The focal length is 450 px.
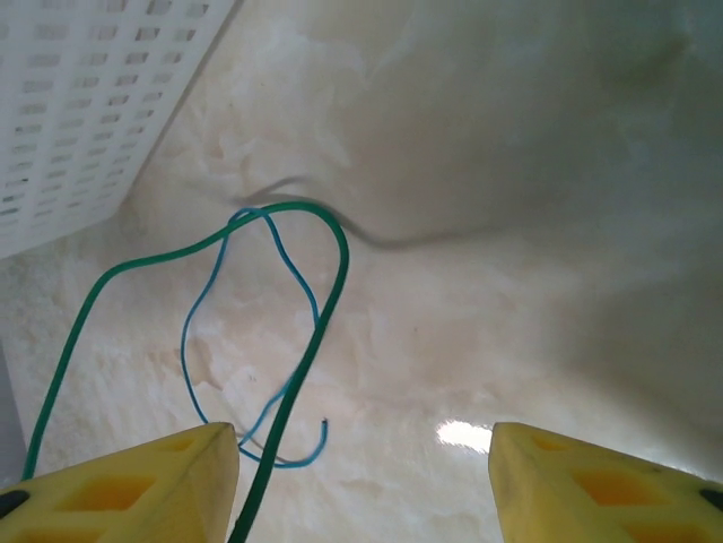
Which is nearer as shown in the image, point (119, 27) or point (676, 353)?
point (676, 353)

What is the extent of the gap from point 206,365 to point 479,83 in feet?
0.59

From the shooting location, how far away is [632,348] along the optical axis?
3.77 inches

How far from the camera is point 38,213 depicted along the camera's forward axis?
0.619 feet

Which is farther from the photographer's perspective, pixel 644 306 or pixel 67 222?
pixel 67 222

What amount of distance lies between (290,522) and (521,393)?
5.33 inches

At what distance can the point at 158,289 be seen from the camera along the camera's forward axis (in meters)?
0.24

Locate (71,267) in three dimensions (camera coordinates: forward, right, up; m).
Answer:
(0.332, -0.219, 0.007)

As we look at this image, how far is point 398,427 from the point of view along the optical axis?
145 mm

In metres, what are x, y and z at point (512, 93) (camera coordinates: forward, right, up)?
(0.103, 0.035, 0.042)

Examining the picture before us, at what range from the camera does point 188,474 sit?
7.0 cm

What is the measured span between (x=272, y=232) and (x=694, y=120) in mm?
130

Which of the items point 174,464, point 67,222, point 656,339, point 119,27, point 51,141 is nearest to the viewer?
point 174,464

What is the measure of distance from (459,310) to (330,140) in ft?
0.22

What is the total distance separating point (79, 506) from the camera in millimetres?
65

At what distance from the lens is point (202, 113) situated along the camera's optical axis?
0.18m

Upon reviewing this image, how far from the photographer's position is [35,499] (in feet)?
0.21
